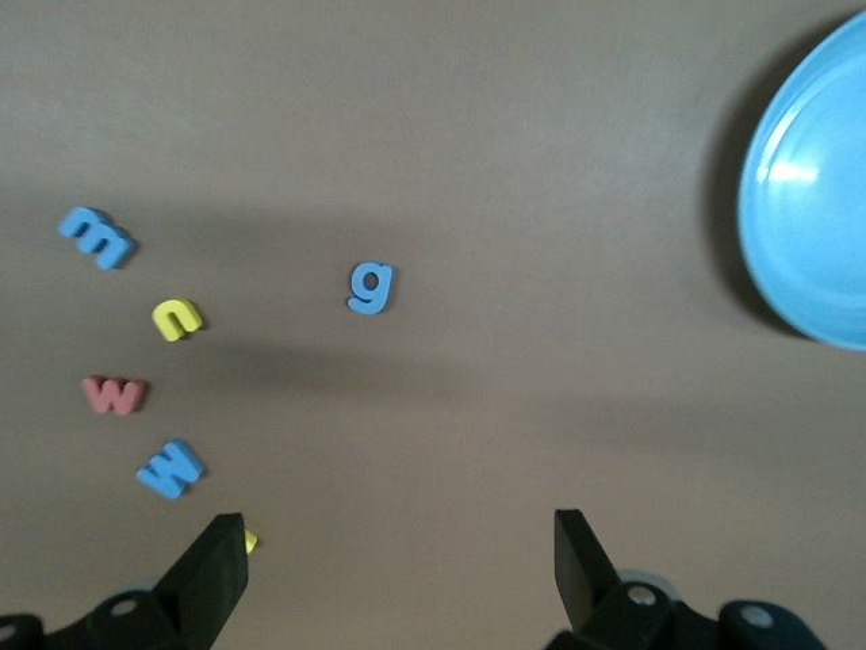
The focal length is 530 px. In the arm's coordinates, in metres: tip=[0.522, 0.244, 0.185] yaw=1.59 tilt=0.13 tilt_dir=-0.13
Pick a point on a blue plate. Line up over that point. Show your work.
Blue plate: pixel (804, 172)
Where the gripper would land: (422, 349)
Error right in the picture ~ 0.231 m
Error up in the picture ~ 0.110 m
Picture right, in the arm's axes = (cos(yaw), sin(yaw)) = (cos(1.59), sin(1.59)) = (-0.019, 1.000)
Picture up, in the arm's axes = (-sin(yaw), cos(yaw)) = (-1.000, -0.019)
Move = error right * picture right + error up * picture up = 0.231 * (-0.019, 1.000) + 0.110 * (-1.000, -0.019) = (-0.114, 0.229) m
New position = tip + move = (0.522, 0.244) + (-0.114, 0.229) = (0.408, 0.473) m
Length of the move = sqrt((-0.114)**2 + 0.229**2) = 0.256 m
Already lined up (within 0.02 m)? 0.256 >= 0.02, so no
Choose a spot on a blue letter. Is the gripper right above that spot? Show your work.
Blue letter: pixel (368, 301)
Where the gripper would land: (422, 349)
Error right in the picture ~ -0.033 m
Error up in the picture ~ 0.033 m
Picture right, in the arm's axes = (cos(yaw), sin(yaw)) = (cos(1.59), sin(1.59)) = (-0.019, 1.000)
Picture up, in the arm's axes = (-sin(yaw), cos(yaw)) = (-1.000, -0.019)
Move = error right * picture right + error up * picture up = -0.033 * (-0.019, 1.000) + 0.033 * (-1.000, -0.019) = (-0.032, -0.034) m
New position = tip + move = (0.522, 0.244) + (-0.032, -0.034) = (0.490, 0.210) m
Length of the move = sqrt((-0.032)**2 + (-0.034)**2) = 0.047 m
Lined up (within 0.02 m)? 0.047 >= 0.02, so no
